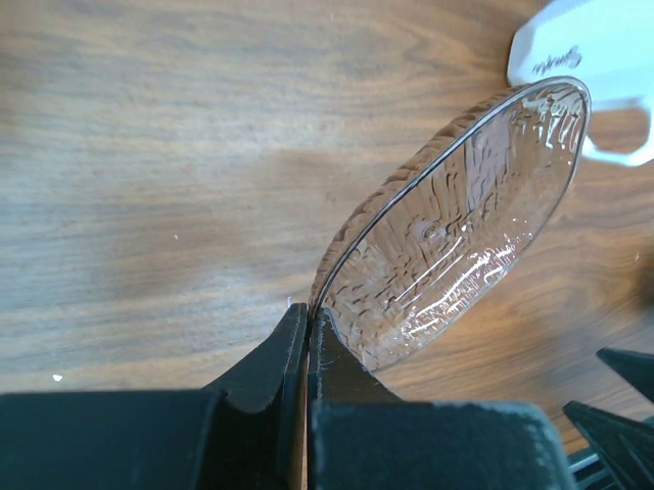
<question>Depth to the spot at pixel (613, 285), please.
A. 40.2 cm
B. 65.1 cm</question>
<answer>A</answer>
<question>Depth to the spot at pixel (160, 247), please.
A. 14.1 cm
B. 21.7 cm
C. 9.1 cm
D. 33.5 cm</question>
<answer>B</answer>
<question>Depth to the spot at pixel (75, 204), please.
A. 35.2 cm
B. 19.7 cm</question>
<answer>B</answer>
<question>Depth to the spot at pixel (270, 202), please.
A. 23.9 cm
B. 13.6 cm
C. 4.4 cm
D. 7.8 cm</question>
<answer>A</answer>
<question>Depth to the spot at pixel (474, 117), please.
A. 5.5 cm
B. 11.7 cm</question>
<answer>B</answer>
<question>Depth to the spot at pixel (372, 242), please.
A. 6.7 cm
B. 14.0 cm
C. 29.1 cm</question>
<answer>B</answer>
